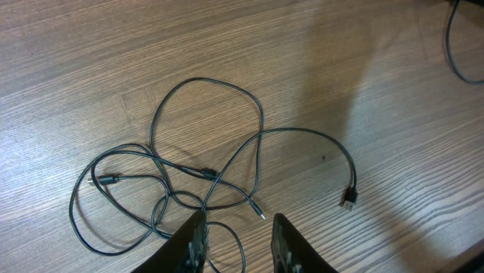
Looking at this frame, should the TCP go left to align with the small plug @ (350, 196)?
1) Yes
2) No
2)
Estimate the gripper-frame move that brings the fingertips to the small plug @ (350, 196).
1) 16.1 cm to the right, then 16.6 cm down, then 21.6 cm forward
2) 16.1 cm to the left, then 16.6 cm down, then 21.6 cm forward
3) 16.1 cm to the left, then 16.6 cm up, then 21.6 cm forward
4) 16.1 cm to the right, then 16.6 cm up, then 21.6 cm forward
1)
